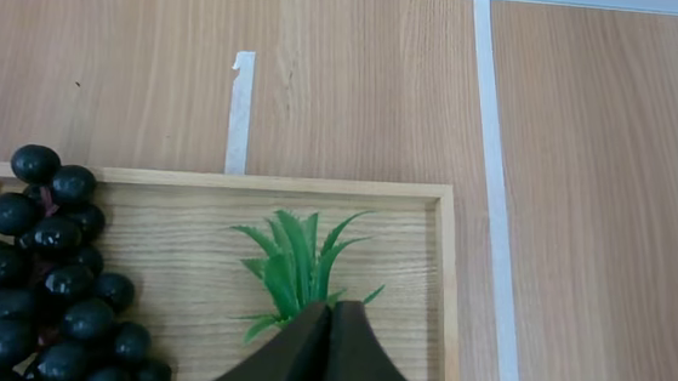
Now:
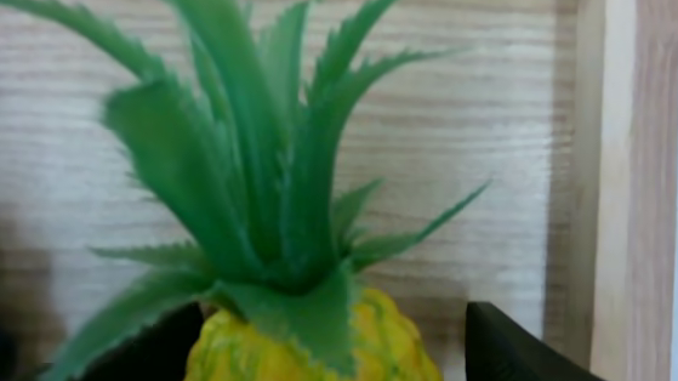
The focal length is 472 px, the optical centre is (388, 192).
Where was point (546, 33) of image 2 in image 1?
[421, 220]
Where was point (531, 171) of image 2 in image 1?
[418, 283]
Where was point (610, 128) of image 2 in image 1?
[446, 262]
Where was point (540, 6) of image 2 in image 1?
[418, 208]
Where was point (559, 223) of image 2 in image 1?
[432, 308]
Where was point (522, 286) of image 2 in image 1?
[415, 340]
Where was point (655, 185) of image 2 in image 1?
[482, 289]
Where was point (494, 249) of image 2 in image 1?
[401, 321]
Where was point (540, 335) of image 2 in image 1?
[426, 365]
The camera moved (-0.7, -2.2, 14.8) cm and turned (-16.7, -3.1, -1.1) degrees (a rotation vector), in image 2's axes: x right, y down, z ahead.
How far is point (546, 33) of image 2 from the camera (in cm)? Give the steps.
Same point in image 1: (421, 220)
Lens distortion: small
Corrected for the turn = (421, 220) rotated by (16.7, 3.1, 1.1) degrees = (449, 81)
Shift in x = 449 - 546 = -97 px
Pixels from centre = 449 - 388 = 61 px
Depth = (focal length * move right - pixels from centre * move ahead) / shift = (472 * (-0.7) - 61 * 14.8) / (-97) = (-330.4 - 902.8) / (-97) = -1233.2 / (-97) = 12.7 cm
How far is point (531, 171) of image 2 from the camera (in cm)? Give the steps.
Same point in image 1: (418, 283)
Lens distortion: small
Corrected for the turn = (418, 283) rotated by (16.7, 3.1, 1.1) degrees = (443, 145)
Shift in x = 443 - 531 = -88 px
Pixels from centre = 443 - 388 = 55 px
Depth = (focal length * move right - pixels from centre * move ahead) / shift = (472 * (-0.7) - 55 * 14.8) / (-88) = (-330.4 - 814) / (-88) = -1144.4 / (-88) = 13.0 cm
